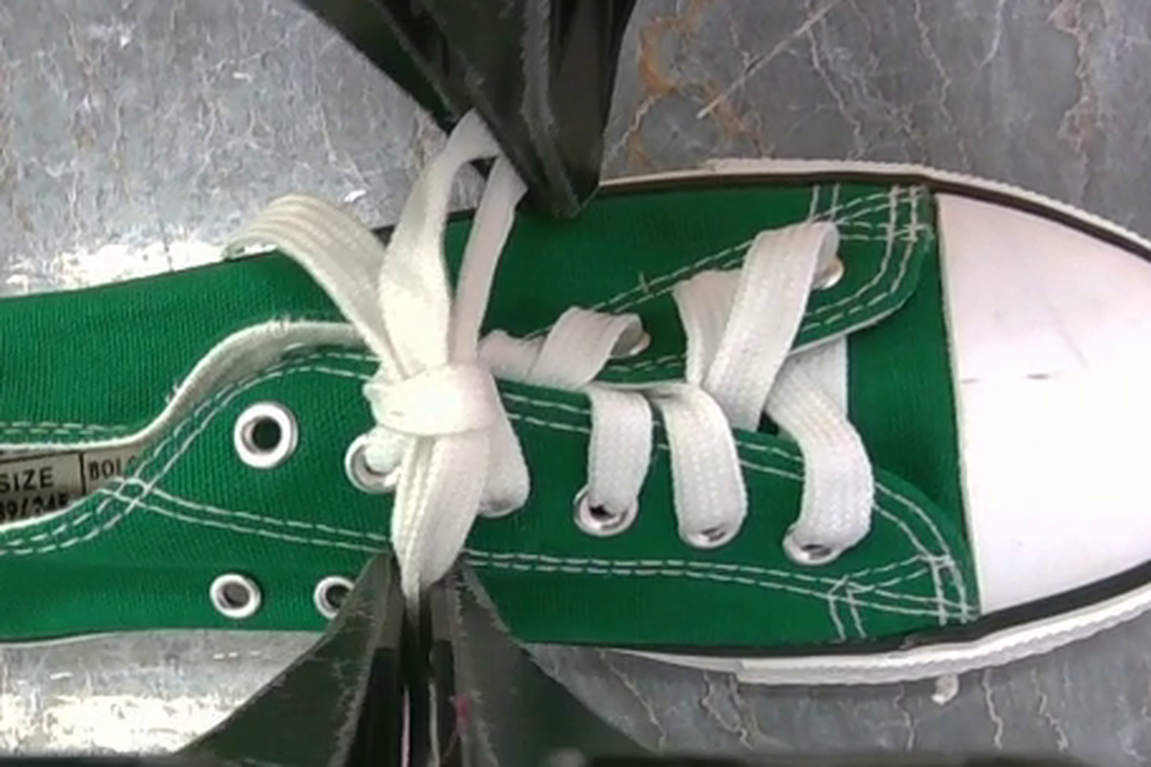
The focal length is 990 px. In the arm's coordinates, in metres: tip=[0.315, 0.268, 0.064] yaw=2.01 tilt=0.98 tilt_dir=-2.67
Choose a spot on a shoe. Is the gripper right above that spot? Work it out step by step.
Shoe: pixel (945, 447)
Going straight down, the gripper lands at: (437, 586)
Error right in the picture ≈ 0.080 m
Error up in the picture ≈ 0.021 m
Picture right, in the arm's axes = (cos(yaw), sin(yaw)) = (cos(2.01), sin(2.01)) = (-0.425, 0.905)
Picture up, in the arm's axes = (-sin(yaw), cos(yaw)) = (-0.905, -0.425)
Move = error right × picture right + error up × picture up = 0.080 × (-0.425, 0.905) + 0.021 × (-0.905, -0.425) = (-0.053, 0.063) m
New position = tip + move = (0.315, 0.268) + (-0.053, 0.063) = (0.262, 0.331) m
Distance to move = √((-0.053)² + 0.063²) = 0.082 m
Lined up (within 0.02 m)? 0.082 ≥ 0.02, so no
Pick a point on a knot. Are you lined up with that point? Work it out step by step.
Knot: pixel (445, 402)
Going straight down, the gripper lands at: (437, 586)
Error right in the picture ≈ 0.005 m
Error up in the picture ≈ 0.024 m
Picture right, in the arm's axes = (cos(yaw), sin(yaw)) = (cos(2.01), sin(2.01)) = (-0.425, 0.905)
Picture up, in the arm's axes = (-sin(yaw), cos(yaw)) = (-0.905, -0.425)
Move = error right × picture right + error up × picture up = 0.005 × (-0.425, 0.905) + 0.024 × (-0.905, -0.425) = (-0.024, -0.006) m
New position = tip + move = (0.315, 0.268) + (-0.024, -0.006) = (0.291, 0.262) m
Distance to move = √((-0.024)² + (-0.006)²) = 0.025 m
Lined up (within 0.02 m)? 0.025 ≥ 0.02, so no
